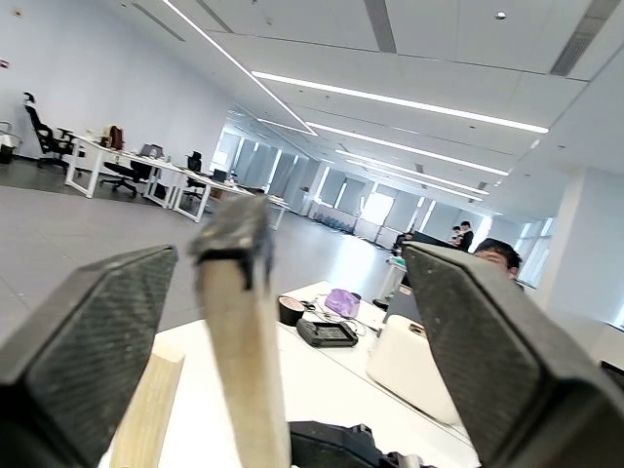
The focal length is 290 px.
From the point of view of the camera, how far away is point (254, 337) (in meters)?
0.081

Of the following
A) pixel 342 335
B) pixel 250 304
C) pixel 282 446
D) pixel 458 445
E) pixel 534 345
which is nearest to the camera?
pixel 534 345

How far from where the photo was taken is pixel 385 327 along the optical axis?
794 mm

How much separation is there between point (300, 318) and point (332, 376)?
224 millimetres

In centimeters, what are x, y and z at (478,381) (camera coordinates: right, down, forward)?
(3.6, 2.9, 6.3)

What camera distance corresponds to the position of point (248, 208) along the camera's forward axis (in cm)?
10.2

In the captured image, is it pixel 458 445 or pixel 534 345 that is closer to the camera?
pixel 534 345

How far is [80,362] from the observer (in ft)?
0.200

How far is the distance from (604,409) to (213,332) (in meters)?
0.076

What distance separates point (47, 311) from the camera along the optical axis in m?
0.059

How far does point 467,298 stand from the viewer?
6.6 cm

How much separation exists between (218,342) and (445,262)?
0.202 ft

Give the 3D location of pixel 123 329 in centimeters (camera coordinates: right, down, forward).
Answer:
(-4.5, 2.0, 7.1)

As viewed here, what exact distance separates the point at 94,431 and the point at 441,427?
0.826 metres

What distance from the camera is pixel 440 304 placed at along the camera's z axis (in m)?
0.075

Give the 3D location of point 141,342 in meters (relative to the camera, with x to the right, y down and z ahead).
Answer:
(-0.044, 0.025, 0.077)

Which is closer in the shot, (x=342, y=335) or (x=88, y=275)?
(x=88, y=275)

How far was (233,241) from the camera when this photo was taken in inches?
2.77

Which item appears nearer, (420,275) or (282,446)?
(420,275)

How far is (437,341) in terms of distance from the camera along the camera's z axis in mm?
77

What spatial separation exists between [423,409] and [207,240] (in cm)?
82.6

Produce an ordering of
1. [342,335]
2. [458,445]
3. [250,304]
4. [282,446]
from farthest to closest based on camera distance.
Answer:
1. [342,335]
2. [458,445]
3. [282,446]
4. [250,304]

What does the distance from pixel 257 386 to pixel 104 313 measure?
0.052 m
